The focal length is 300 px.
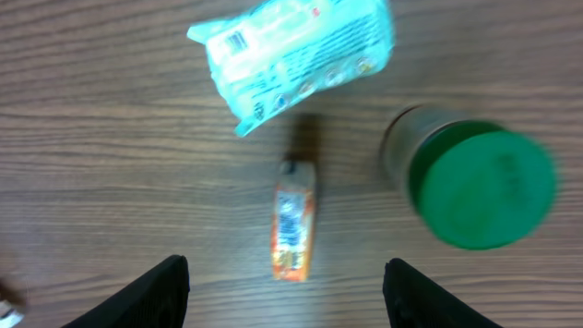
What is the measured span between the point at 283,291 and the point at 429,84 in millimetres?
217

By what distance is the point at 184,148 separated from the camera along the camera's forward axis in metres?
0.239

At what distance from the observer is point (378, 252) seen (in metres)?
0.261

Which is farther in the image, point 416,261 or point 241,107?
point 416,261

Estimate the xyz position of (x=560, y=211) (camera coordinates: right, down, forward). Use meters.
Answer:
(0.214, 0.037, 0.238)

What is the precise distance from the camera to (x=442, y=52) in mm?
204

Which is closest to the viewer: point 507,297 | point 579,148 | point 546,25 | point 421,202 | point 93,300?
point 421,202

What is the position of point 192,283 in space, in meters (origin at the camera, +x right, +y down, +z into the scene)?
(-0.095, 0.114, 0.285)

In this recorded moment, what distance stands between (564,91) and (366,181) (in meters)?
0.148

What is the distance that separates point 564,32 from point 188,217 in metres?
0.307

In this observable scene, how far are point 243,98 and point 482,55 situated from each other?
166mm

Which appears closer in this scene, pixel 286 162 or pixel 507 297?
pixel 286 162

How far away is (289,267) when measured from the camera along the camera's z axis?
20.3 cm

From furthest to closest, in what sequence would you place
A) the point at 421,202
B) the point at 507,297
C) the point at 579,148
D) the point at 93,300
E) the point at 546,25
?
1. the point at 93,300
2. the point at 507,297
3. the point at 579,148
4. the point at 546,25
5. the point at 421,202

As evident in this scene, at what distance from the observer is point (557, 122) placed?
0.706 feet

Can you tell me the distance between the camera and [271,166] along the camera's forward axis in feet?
0.788

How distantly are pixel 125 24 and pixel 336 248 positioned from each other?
0.239m

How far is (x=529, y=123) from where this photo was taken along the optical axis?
217mm

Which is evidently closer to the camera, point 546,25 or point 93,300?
point 546,25

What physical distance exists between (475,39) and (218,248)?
258 millimetres

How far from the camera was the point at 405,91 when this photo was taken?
0.704ft

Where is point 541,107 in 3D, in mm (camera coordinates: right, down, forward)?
(178, -40, 213)

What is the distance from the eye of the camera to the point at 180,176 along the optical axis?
0.812ft
